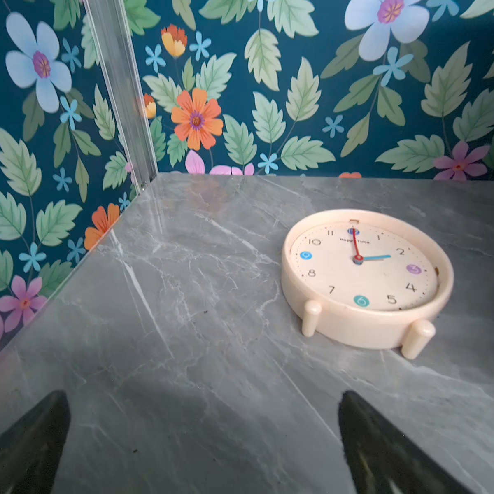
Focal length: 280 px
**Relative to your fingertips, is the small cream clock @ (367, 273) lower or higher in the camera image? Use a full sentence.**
The small cream clock @ (367, 273) is higher in the camera image.

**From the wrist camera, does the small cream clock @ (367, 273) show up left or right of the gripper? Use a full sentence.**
In the photo, the small cream clock @ (367, 273) is found to the right of the gripper.

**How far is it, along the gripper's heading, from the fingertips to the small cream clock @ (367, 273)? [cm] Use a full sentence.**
Along the tool axis, the small cream clock @ (367, 273) sits beyond the tool tip by 12.6 centimeters.

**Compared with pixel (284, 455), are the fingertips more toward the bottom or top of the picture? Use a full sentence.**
The fingertips are nearer the top of the picture than pixel (284, 455).

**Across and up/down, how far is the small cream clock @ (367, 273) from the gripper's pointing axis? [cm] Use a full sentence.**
The sideways and vertical offset from the gripper's axis to the small cream clock @ (367, 273) is 12.8 centimeters to the right and 2.8 centimeters down.

